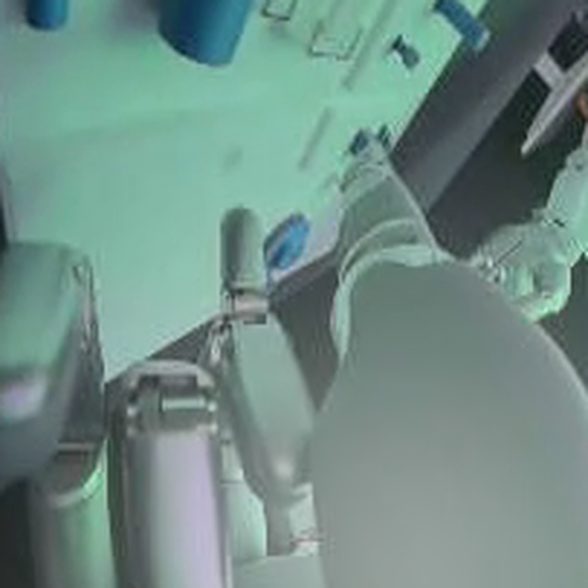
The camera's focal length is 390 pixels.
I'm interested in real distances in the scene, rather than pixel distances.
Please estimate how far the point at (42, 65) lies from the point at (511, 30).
Around 20.5 in, point to point.
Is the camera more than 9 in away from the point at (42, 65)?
No
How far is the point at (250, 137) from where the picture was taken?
About 9.6 in from the camera.
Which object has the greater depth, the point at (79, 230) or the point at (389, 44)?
The point at (389, 44) is farther.
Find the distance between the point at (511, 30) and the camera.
Looks like 16.6 in.
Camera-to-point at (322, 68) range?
9.5 in or so.
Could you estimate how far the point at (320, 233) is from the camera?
Roughly 18.1 in from the viewpoint.
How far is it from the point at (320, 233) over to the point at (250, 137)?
Estimated: 8.8 in.
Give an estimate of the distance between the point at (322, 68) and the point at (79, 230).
Close to 6.5 in.
